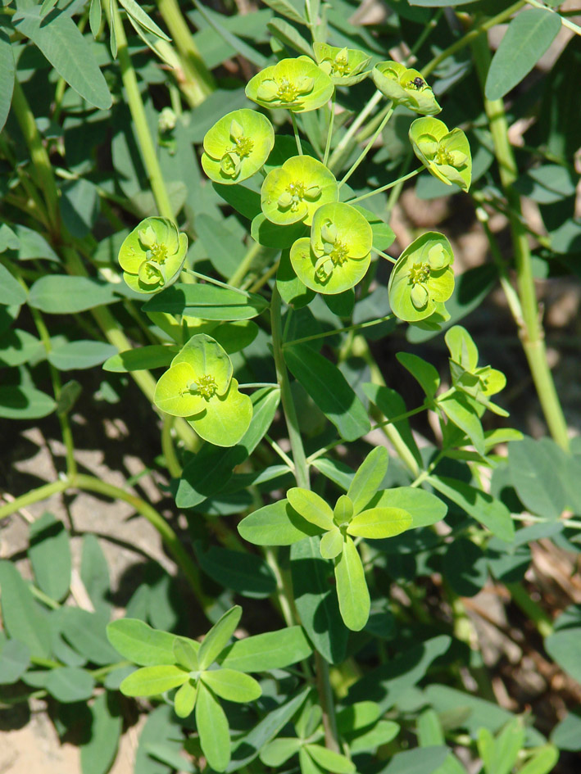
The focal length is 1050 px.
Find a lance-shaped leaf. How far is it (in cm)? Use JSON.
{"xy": [351, 587], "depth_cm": 29.8}
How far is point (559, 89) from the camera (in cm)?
43.4
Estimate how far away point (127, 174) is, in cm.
41.9
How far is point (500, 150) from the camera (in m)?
0.44
